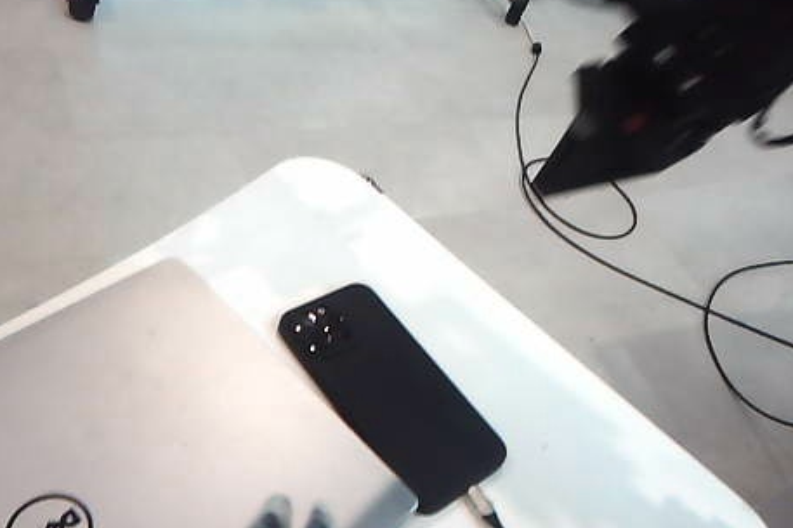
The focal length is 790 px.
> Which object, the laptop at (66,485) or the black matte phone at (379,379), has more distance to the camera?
The black matte phone
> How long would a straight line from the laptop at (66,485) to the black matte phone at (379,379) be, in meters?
Around 0.195m
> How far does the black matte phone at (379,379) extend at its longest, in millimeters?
Around 159mm
